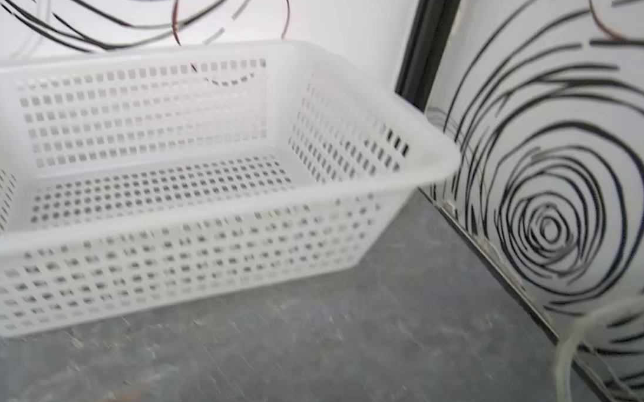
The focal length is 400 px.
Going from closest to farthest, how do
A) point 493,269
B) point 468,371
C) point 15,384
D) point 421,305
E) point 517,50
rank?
point 15,384
point 468,371
point 421,305
point 493,269
point 517,50

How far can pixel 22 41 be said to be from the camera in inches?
14.33

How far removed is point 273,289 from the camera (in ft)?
1.00

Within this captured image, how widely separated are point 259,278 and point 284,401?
0.275ft

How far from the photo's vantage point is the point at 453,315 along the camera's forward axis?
315 mm

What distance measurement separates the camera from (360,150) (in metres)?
0.35

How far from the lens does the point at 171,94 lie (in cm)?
40.5

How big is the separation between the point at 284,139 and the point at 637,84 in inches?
11.10

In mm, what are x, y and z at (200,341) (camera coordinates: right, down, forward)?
(-84, 90, 255)

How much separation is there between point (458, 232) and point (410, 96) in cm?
18.6

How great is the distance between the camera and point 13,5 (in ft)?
1.14

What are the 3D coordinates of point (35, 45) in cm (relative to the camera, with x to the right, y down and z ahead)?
(-29.8, -15.4, 37.0)

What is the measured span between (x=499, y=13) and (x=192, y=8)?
11.45 inches

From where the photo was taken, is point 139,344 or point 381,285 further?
point 381,285

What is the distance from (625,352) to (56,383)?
0.39m

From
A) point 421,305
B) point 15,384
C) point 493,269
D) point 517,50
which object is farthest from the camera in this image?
point 517,50

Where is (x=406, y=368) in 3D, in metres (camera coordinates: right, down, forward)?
(0.053, 0.103, 0.271)

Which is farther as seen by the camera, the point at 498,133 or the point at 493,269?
the point at 498,133

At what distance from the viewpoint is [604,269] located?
1.124 feet

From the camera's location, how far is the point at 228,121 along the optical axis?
17.44 inches

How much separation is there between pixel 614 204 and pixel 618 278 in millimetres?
49

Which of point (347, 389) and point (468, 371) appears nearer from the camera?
point (347, 389)

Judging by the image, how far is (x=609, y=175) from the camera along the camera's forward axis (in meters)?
0.34
